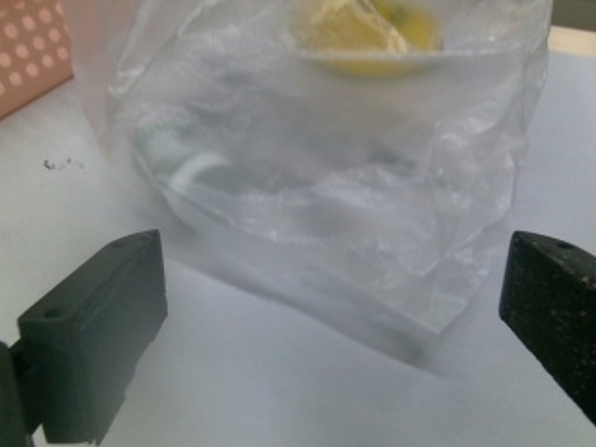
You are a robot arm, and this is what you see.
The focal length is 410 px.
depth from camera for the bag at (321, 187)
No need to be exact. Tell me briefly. Seen from the camera, the bag at (321, 187) lies at a depth of 0.24 meters.
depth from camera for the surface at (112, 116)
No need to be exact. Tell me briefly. Seen from the camera, the surface at (112, 116) lies at a depth of 0.30 meters.
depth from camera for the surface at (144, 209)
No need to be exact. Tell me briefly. Seen from the camera, the surface at (144, 209) lies at a depth of 0.24 meters.
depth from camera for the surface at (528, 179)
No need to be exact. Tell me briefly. Seen from the camera, the surface at (528, 179) lies at a depth of 0.24 meters.
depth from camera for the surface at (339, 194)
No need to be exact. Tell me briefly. Seen from the camera, the surface at (339, 194) lies at a depth of 0.23 meters.
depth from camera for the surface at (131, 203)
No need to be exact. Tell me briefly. Seen from the camera, the surface at (131, 203) lies at a depth of 0.24 meters.
